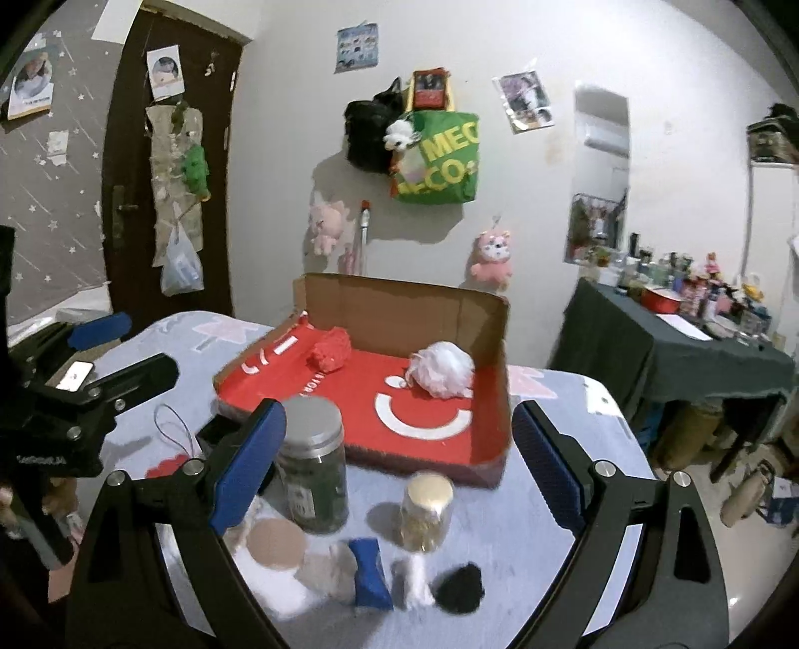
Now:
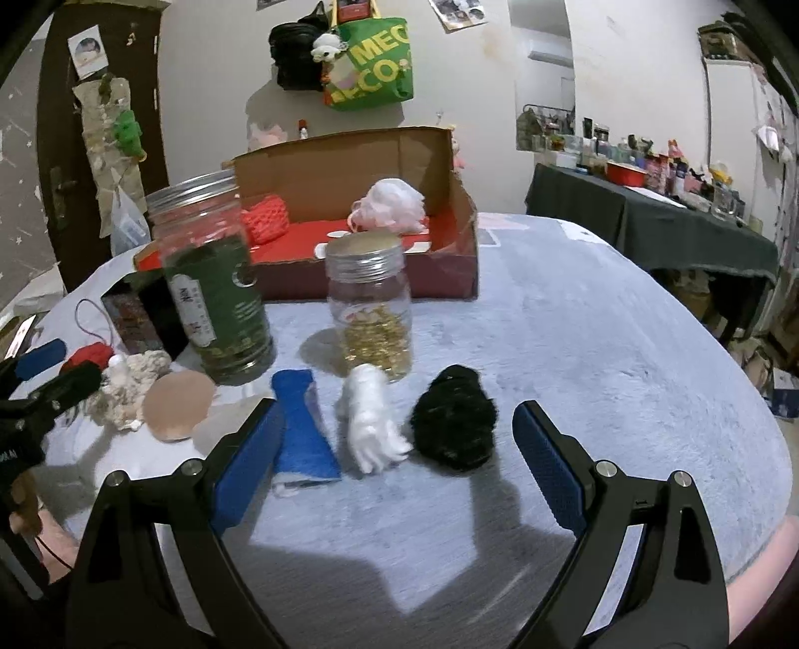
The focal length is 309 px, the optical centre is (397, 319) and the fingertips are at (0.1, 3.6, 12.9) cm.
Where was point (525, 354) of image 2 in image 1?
[519, 549]
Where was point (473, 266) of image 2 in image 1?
[500, 470]
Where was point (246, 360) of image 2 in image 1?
[330, 523]
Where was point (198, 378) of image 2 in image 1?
[292, 527]
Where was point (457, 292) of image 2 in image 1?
[484, 484]
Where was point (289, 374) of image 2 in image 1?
[364, 543]
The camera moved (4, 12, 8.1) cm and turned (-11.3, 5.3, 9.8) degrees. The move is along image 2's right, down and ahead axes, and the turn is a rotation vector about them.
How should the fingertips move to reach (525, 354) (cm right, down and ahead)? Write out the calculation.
In image 1: (519, 549)
Lens distortion: too large to triangulate
Estimated depth ≈ 18.0 cm
Right of the camera ≈ 8.0 cm
Down from the camera ≈ 2.2 cm
Offset = (right, down, depth) − fingertips = (8.0, 2.2, 18.0) − (0.1, 3.6, 12.9) = (7.9, -1.4, 5.1) cm
Between the fingers? no
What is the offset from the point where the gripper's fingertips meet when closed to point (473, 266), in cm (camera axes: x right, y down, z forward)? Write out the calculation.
In image 1: (500, 470)
Lens distortion: too large to triangulate
Estimated depth ≈ 21.8 cm
Right of the camera ≈ 5.5 cm
Down from the camera ≈ -3.8 cm
Offset = (right, down, depth) − fingertips = (5.5, -3.8, 21.8) − (0.1, 3.6, 12.9) = (5.4, -7.4, 8.9) cm
Between the fingers? no
